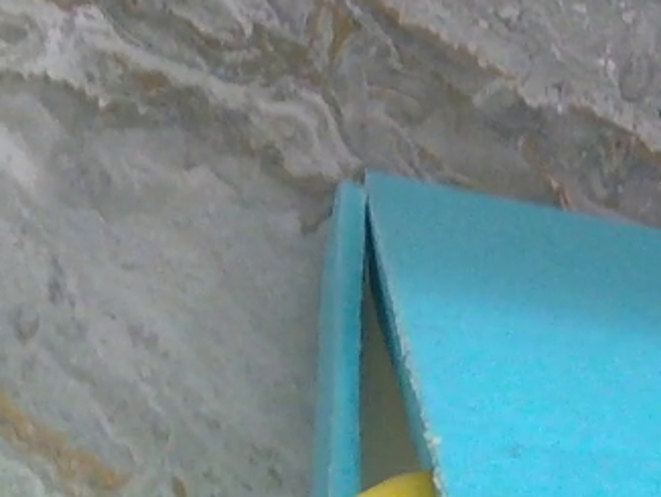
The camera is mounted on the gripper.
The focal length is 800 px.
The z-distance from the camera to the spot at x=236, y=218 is 19 cm.
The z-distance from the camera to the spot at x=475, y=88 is 21 cm.
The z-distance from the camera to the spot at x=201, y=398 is 18 cm.
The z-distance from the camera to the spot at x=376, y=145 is 20 cm.
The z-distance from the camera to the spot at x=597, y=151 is 21 cm.
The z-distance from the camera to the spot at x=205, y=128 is 19 cm.
